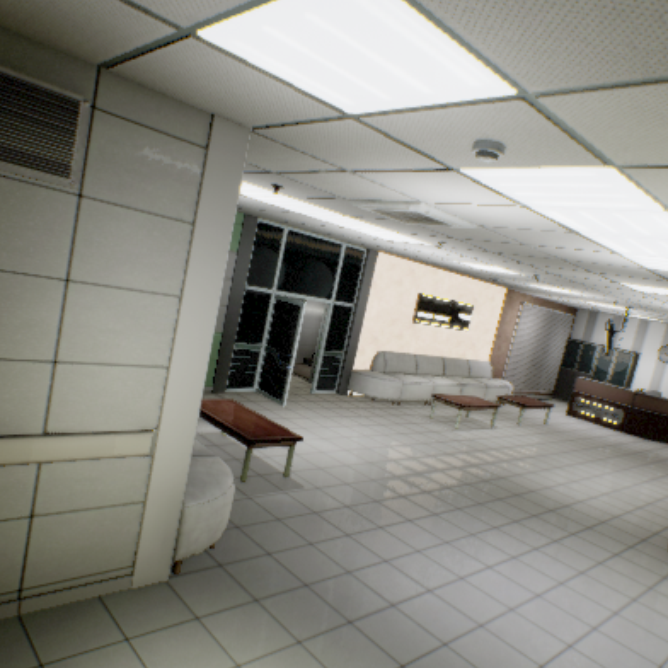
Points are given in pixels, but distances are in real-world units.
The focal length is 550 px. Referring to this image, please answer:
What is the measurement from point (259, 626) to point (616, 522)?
591 centimetres

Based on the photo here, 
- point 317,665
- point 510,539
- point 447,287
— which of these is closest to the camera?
point 317,665

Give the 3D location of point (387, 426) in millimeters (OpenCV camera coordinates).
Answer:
(982, 1757, 10254)

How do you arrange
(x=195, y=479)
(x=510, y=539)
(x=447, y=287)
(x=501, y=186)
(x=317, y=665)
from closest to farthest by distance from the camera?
(x=317, y=665) < (x=501, y=186) < (x=195, y=479) < (x=510, y=539) < (x=447, y=287)

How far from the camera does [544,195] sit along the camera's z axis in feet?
12.8

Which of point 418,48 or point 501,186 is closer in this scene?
point 418,48

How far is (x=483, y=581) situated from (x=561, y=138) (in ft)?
13.1

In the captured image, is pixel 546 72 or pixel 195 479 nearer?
pixel 546 72

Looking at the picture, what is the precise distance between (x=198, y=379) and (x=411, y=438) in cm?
657

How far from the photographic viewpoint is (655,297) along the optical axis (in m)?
9.78

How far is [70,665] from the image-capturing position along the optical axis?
296 centimetres

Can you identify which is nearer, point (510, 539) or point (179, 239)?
point (179, 239)

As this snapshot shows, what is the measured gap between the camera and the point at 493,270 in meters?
10.9

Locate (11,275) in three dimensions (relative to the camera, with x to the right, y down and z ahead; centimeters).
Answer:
(-176, -32, 288)

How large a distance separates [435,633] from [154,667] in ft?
6.85

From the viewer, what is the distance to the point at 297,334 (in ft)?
32.5

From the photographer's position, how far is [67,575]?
135 inches

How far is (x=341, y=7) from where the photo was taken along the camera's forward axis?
72.5 inches

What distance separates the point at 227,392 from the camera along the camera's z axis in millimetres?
10181

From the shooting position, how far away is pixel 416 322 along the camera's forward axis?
536 inches

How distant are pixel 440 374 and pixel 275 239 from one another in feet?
20.6

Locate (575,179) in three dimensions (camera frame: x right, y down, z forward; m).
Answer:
(1.43, -0.92, 3.37)

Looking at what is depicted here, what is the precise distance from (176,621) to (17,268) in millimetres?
2457
